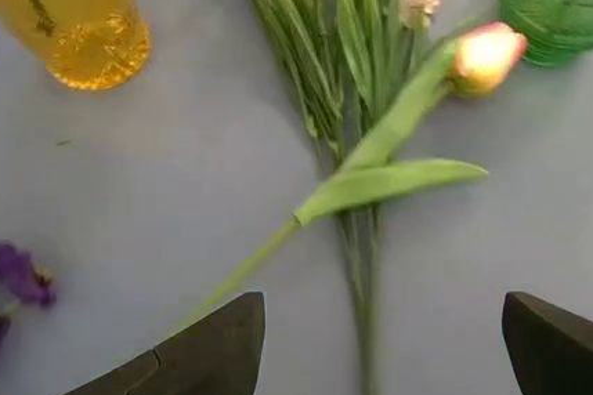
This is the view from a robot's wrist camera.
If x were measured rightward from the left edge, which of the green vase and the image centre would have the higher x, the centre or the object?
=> the object
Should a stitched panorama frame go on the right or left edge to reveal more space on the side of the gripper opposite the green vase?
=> left
